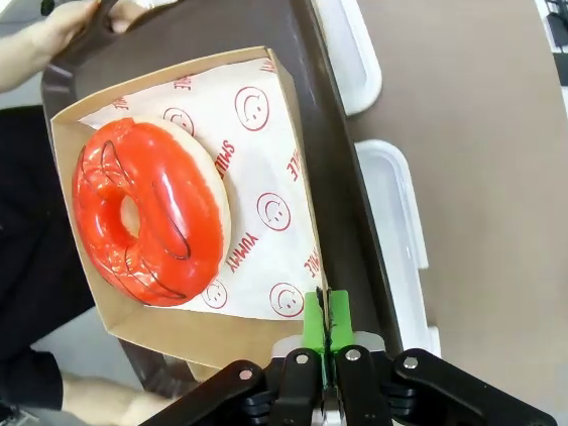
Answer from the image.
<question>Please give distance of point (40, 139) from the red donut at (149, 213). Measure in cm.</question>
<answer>54.1 cm</answer>
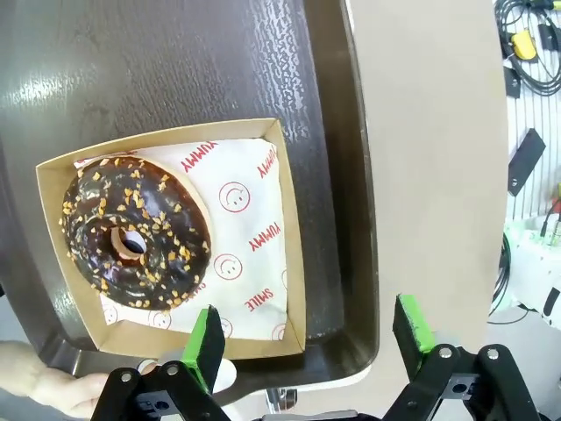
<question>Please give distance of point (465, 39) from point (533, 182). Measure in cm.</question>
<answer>41.2 cm</answer>
